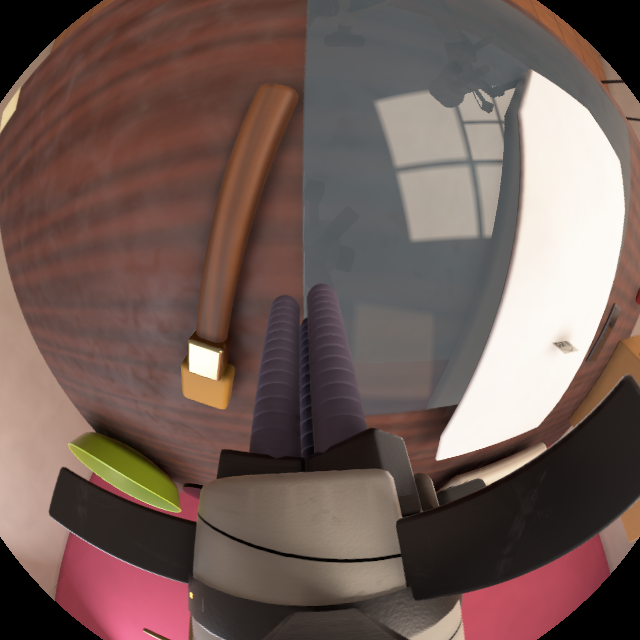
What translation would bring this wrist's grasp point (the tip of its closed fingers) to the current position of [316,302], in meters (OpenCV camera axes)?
(0.006, 0.001, -0.029)

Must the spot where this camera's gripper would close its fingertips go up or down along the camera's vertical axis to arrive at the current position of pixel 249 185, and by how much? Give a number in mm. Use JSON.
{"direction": "up", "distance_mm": 75}

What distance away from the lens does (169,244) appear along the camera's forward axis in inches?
6.20

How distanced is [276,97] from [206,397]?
25.6 cm

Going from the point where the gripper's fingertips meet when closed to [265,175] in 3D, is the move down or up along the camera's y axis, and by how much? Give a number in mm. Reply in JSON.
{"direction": "up", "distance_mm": 83}

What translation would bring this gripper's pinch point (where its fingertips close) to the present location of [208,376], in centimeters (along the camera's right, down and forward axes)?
(-9.2, 6.0, 4.8)

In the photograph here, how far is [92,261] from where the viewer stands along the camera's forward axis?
15.5cm

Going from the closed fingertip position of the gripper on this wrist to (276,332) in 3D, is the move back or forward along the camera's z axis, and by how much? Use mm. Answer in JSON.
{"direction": "back", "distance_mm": 38}

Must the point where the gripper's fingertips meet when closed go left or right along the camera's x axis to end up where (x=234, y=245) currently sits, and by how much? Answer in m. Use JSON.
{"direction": "left", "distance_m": 0.049}

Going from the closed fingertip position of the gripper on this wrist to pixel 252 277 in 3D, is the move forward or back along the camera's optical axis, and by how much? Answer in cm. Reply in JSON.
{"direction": "forward", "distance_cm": 3.6}

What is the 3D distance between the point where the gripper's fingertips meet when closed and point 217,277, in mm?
69

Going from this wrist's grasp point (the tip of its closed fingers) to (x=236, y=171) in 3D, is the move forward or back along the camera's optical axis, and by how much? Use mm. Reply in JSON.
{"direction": "back", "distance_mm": 22}

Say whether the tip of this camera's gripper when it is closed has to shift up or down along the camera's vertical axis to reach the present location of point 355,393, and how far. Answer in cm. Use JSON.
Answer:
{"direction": "down", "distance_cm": 3.2}

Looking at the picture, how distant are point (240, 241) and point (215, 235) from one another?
0.018 meters

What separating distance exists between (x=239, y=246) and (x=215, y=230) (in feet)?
0.067

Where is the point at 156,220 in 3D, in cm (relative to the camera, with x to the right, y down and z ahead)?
(-13.4, -8.2, 14.6)

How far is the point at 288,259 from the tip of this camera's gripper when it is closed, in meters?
0.050

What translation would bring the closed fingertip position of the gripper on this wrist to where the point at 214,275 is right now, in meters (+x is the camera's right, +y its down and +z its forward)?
(-0.067, -0.023, 0.011)

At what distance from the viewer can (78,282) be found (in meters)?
0.164

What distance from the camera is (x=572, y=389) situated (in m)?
0.320
